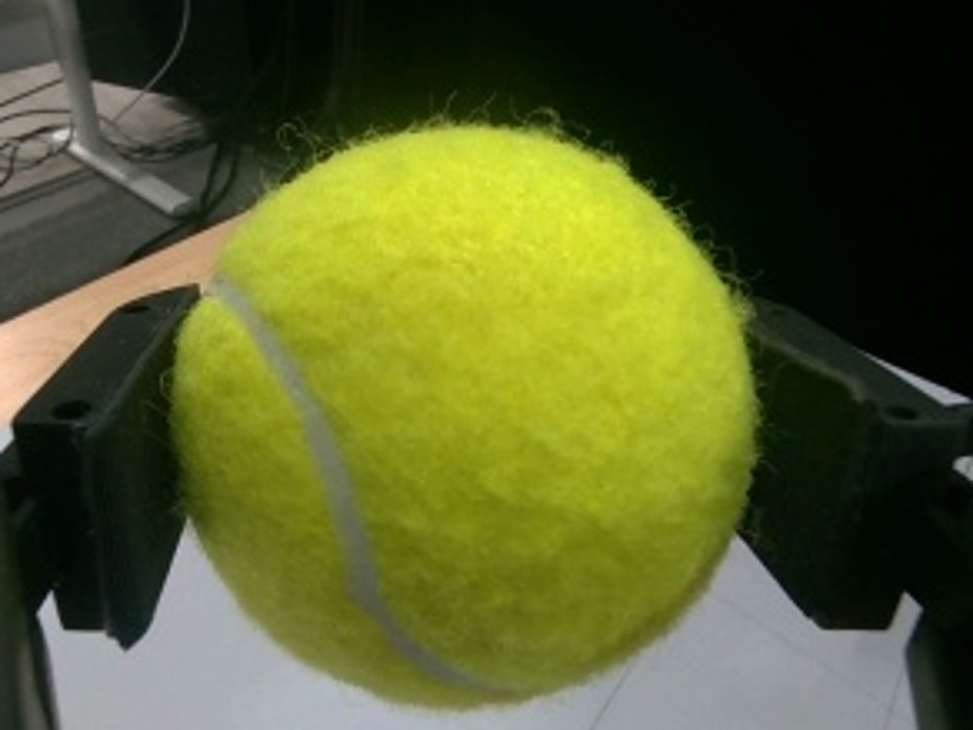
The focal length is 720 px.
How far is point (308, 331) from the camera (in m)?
0.075
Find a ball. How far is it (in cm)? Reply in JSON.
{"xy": [464, 411], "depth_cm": 7.0}
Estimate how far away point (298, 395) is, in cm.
7.6
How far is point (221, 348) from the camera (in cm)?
8.3
